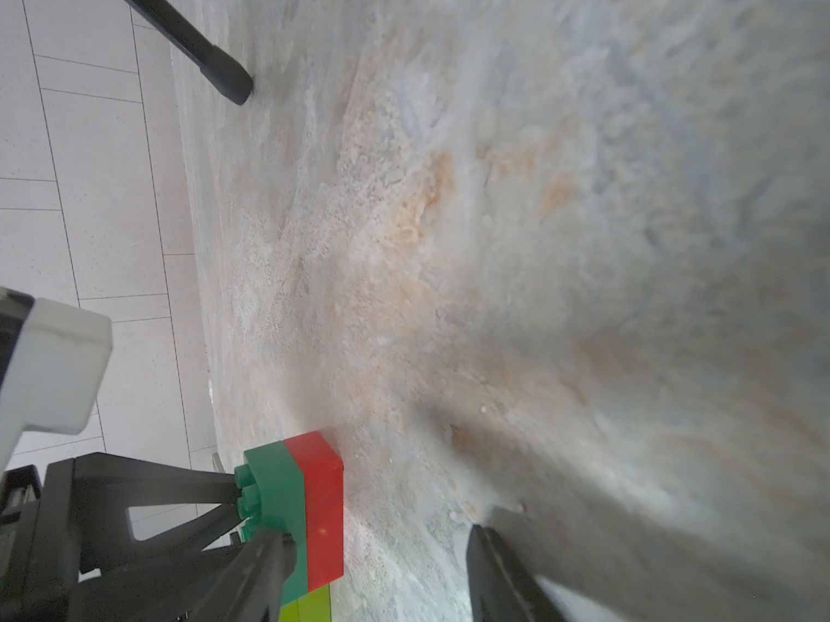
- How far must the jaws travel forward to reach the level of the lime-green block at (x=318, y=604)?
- About 6.0 cm.
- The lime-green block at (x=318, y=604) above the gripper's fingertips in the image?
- No.
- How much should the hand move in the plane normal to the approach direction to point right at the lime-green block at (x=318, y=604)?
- Left: 3.2 cm and down: 13.4 cm.
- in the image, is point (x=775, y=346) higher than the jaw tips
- Yes.
